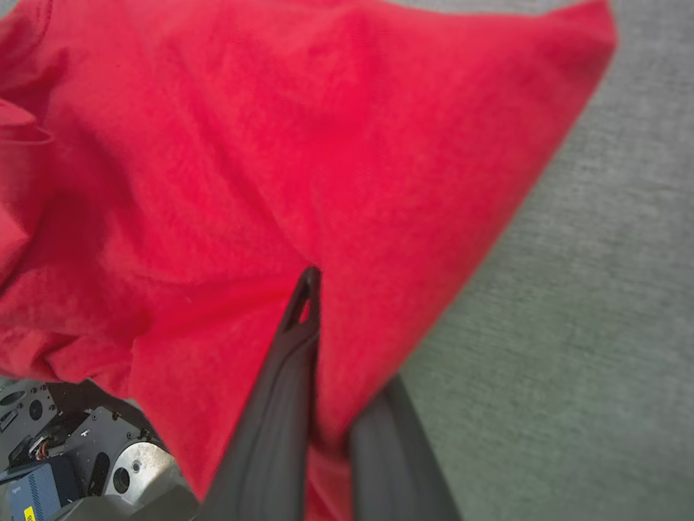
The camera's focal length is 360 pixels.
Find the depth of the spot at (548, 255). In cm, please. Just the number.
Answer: 11.4
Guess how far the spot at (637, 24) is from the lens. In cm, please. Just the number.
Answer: 10.9
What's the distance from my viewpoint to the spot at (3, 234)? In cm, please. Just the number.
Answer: 15.2
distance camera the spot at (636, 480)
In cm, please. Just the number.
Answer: 10.8
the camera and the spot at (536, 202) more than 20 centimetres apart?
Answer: No.
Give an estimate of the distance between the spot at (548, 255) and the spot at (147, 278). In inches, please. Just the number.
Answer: 6.0
